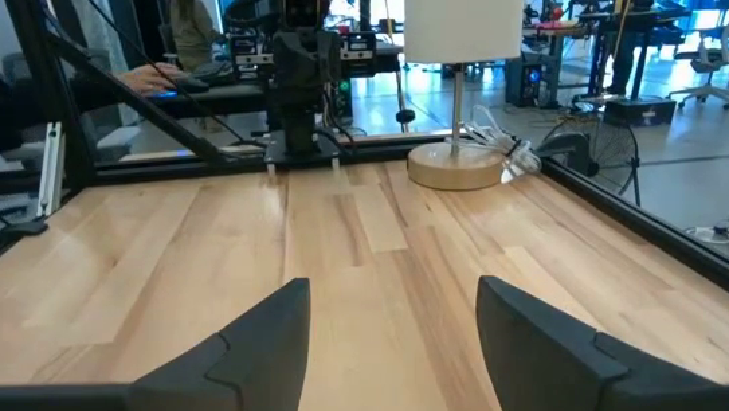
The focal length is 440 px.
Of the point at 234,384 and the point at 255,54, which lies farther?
the point at 255,54

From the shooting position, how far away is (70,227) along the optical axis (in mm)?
564

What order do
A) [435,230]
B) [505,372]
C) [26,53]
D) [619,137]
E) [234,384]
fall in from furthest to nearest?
[619,137]
[26,53]
[435,230]
[505,372]
[234,384]

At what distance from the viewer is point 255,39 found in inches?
21.26

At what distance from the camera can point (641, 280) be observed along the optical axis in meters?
0.405

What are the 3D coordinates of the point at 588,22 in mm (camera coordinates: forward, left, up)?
(4078, -2060, 1682)

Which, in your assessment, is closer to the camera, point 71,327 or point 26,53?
point 71,327

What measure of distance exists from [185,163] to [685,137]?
433.4cm

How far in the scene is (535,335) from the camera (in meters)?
0.078

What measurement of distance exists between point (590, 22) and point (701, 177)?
1.891 metres

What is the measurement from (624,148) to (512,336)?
10.804 ft

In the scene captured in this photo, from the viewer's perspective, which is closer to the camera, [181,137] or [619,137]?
[181,137]

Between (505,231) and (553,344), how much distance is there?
44.8 cm

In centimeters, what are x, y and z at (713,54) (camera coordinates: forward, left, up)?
(471.5, -370.5, 160.0)

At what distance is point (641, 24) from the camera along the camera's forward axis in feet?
13.543

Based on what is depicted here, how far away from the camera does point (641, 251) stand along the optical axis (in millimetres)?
450

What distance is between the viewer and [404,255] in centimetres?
46.3

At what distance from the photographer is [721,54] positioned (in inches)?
183.72

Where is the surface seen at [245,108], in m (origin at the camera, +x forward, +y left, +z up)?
(1.225, 0.336, 0.272)

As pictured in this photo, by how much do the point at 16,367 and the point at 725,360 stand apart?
0.530 meters

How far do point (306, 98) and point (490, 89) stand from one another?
476.2 centimetres

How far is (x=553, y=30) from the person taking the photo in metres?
4.104

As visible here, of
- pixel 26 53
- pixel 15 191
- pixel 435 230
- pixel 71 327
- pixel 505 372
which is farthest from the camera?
pixel 15 191
